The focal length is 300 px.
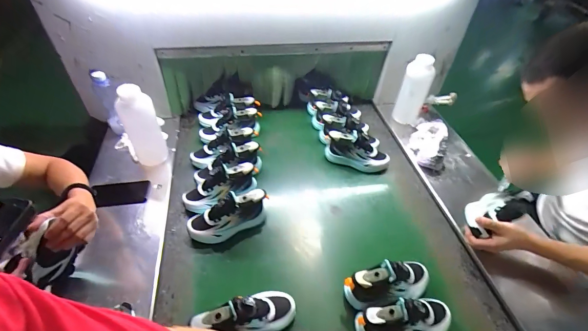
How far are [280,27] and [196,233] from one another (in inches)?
28.39

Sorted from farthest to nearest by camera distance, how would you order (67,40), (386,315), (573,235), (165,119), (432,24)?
(165,119), (432,24), (67,40), (573,235), (386,315)

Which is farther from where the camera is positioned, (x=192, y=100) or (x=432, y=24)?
(x=192, y=100)

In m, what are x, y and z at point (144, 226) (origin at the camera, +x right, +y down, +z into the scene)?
(-0.403, 0.165, 0.818)

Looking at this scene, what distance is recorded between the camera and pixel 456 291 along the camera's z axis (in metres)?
0.744

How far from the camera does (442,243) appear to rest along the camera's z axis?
0.802 meters

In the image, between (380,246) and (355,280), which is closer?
(355,280)

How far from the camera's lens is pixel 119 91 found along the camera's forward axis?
812mm

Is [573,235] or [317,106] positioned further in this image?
[317,106]

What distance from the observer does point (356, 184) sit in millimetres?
1020

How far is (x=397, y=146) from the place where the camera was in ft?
3.688

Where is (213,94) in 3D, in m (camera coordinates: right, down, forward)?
(-0.315, -0.277, 1.185)

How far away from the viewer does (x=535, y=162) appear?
102.3cm

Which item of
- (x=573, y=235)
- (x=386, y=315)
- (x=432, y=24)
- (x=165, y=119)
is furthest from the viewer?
(x=165, y=119)

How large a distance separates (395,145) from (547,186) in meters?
0.548

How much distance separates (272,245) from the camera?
2.646ft

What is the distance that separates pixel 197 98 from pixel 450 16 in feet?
3.094

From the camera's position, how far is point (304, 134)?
3.956 feet

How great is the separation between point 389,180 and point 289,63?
558mm

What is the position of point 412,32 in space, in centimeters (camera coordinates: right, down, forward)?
(40.3, -45.6, 103.7)

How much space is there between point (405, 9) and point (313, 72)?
39.2cm

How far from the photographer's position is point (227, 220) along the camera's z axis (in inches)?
30.91

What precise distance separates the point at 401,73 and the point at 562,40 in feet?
1.668
